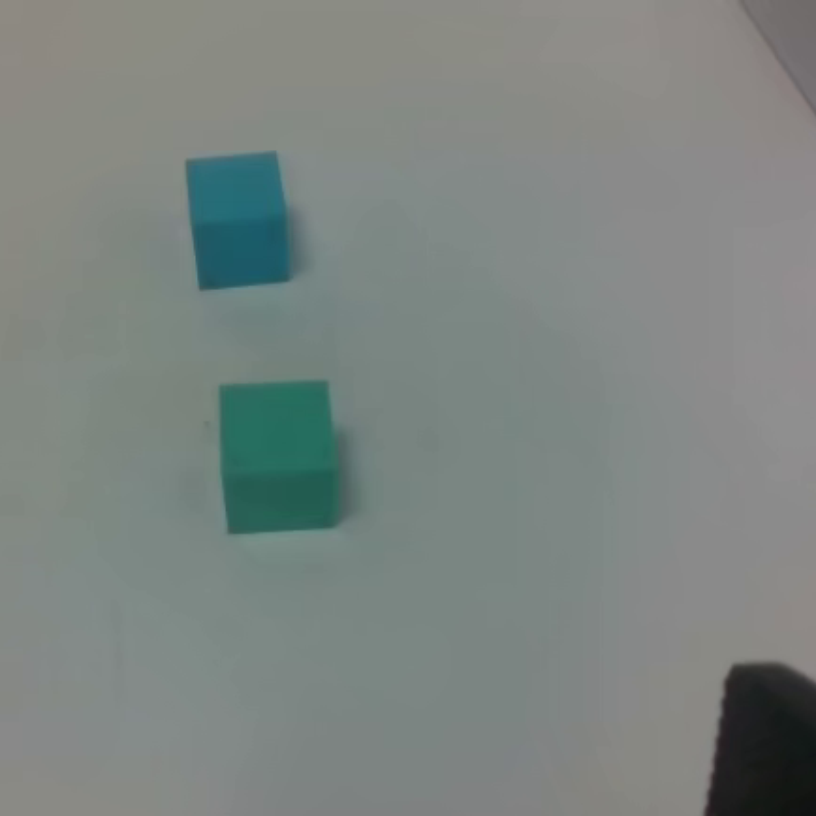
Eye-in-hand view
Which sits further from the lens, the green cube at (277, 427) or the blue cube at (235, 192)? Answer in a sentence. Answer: Of the two, the blue cube at (235, 192) and the green cube at (277, 427), the farther is the blue cube.
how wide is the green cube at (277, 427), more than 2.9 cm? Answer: Yes.
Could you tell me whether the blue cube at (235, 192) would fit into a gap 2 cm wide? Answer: No.
